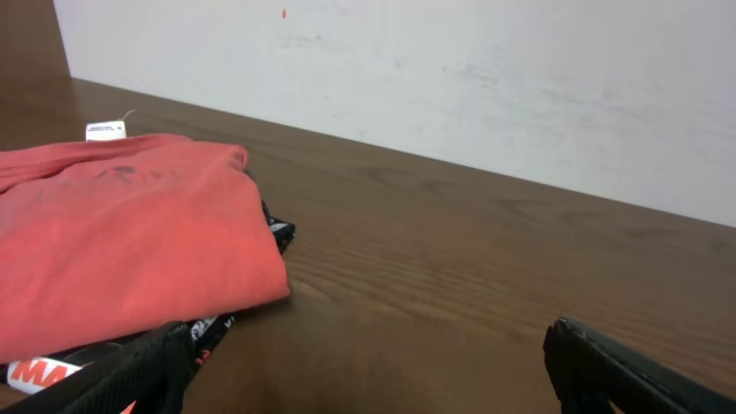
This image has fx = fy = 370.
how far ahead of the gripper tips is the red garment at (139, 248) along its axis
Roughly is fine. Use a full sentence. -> Moving straight along its axis, the tool tip reaches the level of the red garment after 125mm.
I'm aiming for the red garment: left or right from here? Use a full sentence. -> To line up with the red garment, the gripper must shift left.
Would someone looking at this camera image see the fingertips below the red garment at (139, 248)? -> Yes.
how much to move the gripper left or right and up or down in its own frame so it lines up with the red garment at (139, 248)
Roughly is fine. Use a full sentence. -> To center the red garment at (139, 248) on the tool axis, the gripper moves 143mm to the left and 53mm down.
